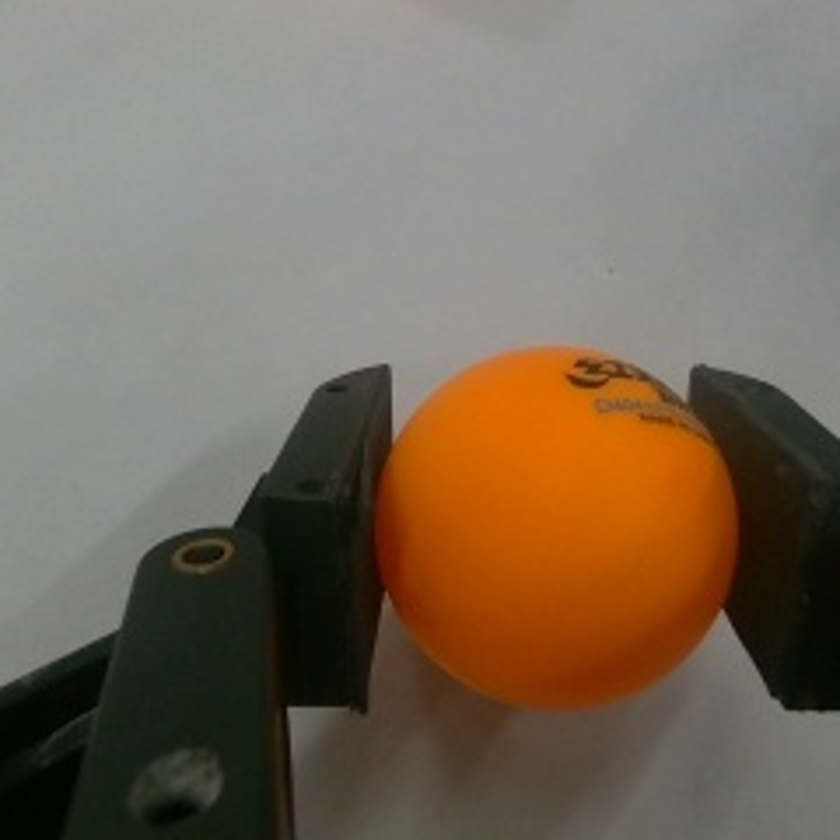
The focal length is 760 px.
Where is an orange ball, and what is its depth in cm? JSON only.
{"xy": [558, 502], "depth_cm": 7.5}
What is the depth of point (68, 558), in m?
0.111
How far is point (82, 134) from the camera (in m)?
0.154
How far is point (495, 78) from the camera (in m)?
0.180
